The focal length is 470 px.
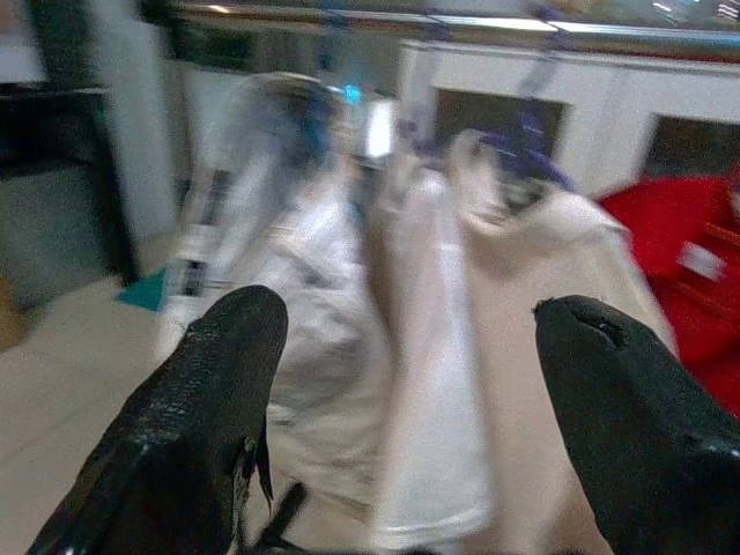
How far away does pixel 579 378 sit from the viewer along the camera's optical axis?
3.32 inches

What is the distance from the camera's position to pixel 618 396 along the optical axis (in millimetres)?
73

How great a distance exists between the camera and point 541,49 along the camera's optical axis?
30.3cm

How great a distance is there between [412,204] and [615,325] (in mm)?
231

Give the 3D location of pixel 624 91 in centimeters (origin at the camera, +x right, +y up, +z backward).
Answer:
(40.6, 29.4, -74.2)

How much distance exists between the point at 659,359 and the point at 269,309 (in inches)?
2.75

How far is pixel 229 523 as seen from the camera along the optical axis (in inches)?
2.83

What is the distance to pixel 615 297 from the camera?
0.236 m

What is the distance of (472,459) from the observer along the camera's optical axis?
259 millimetres

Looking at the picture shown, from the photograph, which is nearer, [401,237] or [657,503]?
[657,503]

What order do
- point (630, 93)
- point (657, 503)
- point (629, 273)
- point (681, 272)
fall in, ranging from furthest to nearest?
point (630, 93)
point (681, 272)
point (629, 273)
point (657, 503)

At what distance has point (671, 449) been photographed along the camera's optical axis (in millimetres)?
61

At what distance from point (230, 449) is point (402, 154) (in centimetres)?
29.0

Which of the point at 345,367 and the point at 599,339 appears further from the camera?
the point at 345,367

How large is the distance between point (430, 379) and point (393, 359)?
45mm

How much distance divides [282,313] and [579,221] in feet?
0.663

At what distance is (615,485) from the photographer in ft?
0.239

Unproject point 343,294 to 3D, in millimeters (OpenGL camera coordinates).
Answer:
(-18, -12, -307)

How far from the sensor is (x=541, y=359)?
0.332 feet

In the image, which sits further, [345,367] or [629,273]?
[345,367]

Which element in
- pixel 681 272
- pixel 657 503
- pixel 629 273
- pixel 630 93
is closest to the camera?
pixel 657 503

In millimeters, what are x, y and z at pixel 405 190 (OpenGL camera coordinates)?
(23, 57, -309)

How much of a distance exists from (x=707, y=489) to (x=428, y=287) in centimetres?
22.7
